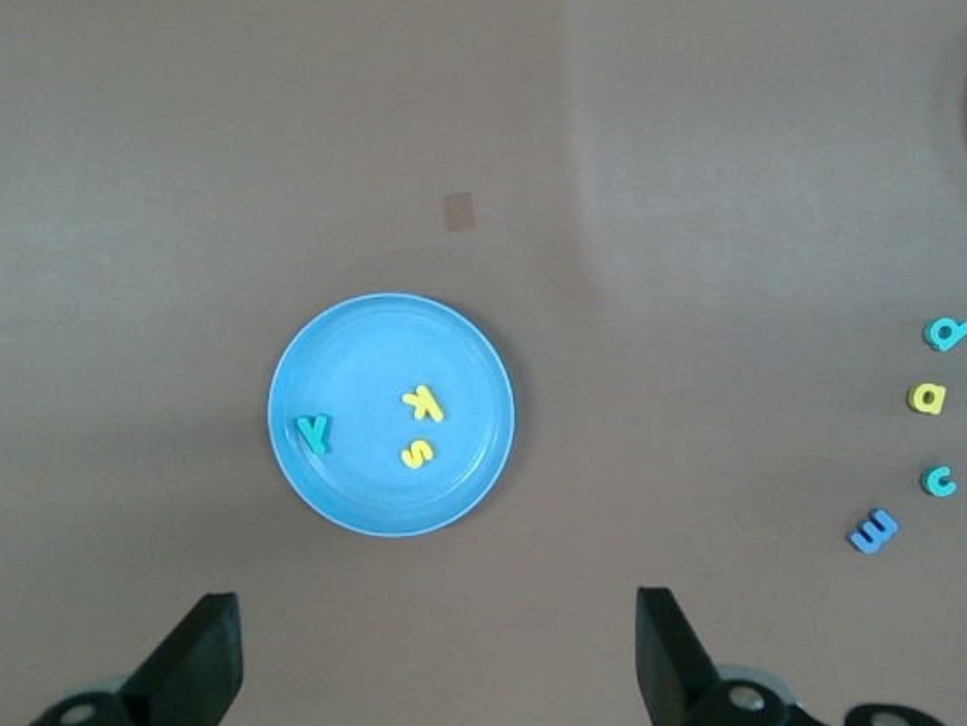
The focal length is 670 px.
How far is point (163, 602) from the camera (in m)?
0.57
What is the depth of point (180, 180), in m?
0.55
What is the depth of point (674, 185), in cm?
54.9
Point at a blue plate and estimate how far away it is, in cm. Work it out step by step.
Location: (377, 346)
Opposite edges: (268, 415), (513, 415)
Size in the image = 513 - 268 = 245 px
Actual size: about 19.8 cm
Distance = focal length * actual size / size in the image = 670 * 19.8 / 245 = 54.1 cm
